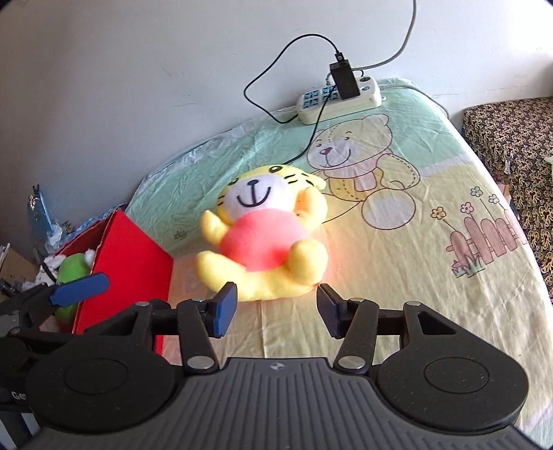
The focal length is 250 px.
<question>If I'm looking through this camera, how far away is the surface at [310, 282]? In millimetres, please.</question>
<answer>223 mm.</answer>
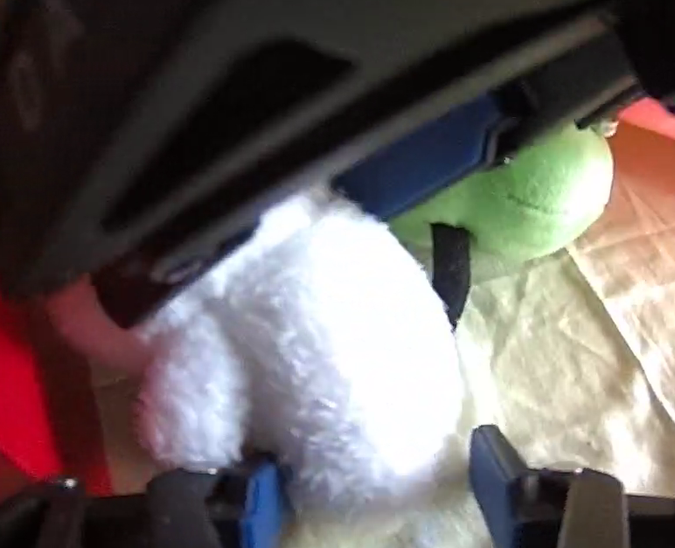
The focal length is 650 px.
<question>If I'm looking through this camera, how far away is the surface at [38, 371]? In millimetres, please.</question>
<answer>131 mm.</answer>
